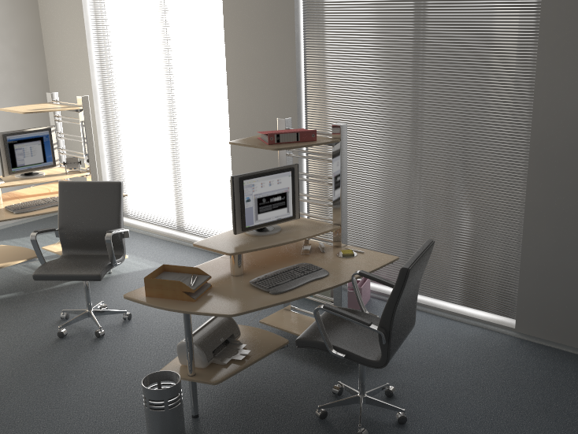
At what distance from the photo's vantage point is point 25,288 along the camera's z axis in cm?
616

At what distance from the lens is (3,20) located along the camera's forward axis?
24.7 ft

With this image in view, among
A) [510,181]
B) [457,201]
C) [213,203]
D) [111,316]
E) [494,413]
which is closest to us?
[494,413]

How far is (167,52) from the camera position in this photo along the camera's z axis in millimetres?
6754

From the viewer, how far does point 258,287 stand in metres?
4.05

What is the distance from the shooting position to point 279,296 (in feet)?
13.0

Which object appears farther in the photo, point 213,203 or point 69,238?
point 213,203

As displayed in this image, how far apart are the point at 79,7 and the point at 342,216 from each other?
4242 millimetres

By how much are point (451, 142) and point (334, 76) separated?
113 centimetres

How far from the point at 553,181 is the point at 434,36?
52.2 inches

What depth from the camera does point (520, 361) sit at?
4.60 meters

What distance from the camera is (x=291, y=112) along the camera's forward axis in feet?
19.2

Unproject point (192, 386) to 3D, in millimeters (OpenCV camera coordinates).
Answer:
(-556, 978, 4045)

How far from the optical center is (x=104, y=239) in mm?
5381

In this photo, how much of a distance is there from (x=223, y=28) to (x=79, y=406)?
3.48 m

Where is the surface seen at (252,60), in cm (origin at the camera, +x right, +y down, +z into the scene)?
(-31, -133, 599)

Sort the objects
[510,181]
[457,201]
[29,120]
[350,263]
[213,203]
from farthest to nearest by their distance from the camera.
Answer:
[29,120], [213,203], [457,201], [510,181], [350,263]

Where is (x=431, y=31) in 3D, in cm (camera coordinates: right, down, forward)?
(101, -131, 493)

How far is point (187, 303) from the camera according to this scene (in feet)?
12.8

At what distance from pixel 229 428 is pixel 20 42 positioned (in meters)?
5.45

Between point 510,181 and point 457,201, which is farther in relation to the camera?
point 457,201

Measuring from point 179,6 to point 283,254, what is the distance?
3.16m

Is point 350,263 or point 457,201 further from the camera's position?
point 457,201
